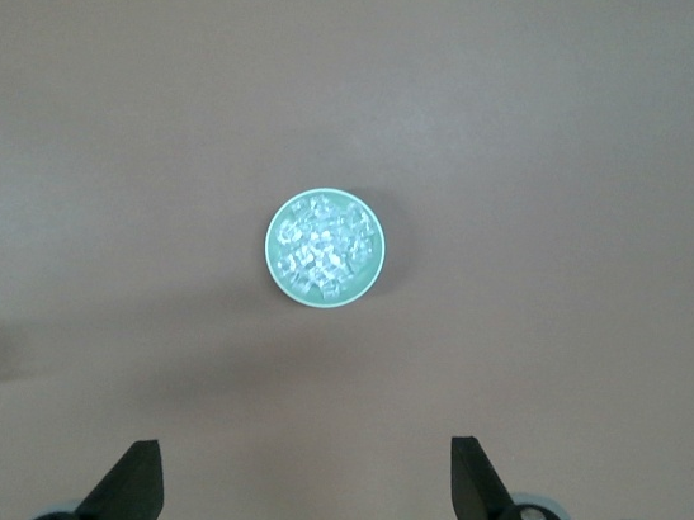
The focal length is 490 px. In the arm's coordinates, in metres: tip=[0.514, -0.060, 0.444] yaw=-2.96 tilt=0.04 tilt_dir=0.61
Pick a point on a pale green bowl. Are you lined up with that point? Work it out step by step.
Pale green bowl: pixel (363, 279)
Where the gripper would land: (338, 274)
Offset right in the picture: about 0.029 m
Offset up in the picture: about -0.005 m
Picture right, in the arm's axes = (cos(yaw), sin(yaw)) = (cos(-2.96), sin(-2.96)) = (-0.984, -0.181)
Picture up, in the arm's axes = (-sin(yaw), cos(yaw)) = (0.181, -0.984)
Move = offset right * picture right + offset up * picture up = 0.029 * (-0.984, -0.181) + (-0.005) * (0.181, -0.984) = (-0.029, 0.000) m
New position = tip + move = (0.514, -0.060) + (-0.029, 0.000) = (0.485, -0.060) m
Distance to move = sqrt((-0.029)^2 + 0.000^2) = 0.029 m
Lined up (within 0.02 m)? 0.029 >= 0.02, so no
